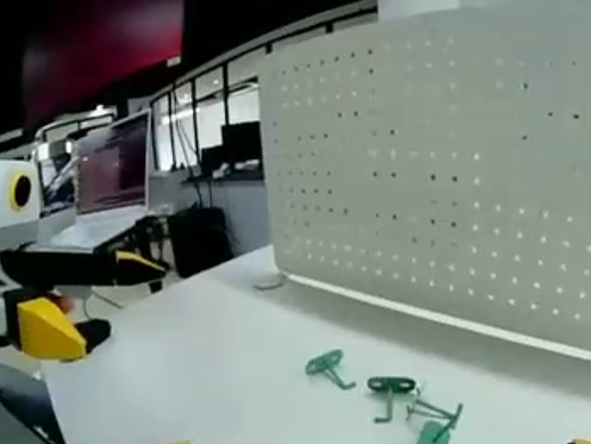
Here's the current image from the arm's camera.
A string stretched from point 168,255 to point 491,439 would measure 377.5 cm.
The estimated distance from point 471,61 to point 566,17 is 11.2 cm.
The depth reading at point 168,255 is 366.5 cm.
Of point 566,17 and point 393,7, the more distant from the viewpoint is point 393,7.
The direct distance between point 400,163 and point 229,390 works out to 31.3 cm.
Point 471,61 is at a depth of 30.9 cm.
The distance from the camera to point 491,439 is 21.2 cm.
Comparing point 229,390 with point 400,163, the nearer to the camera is point 229,390.
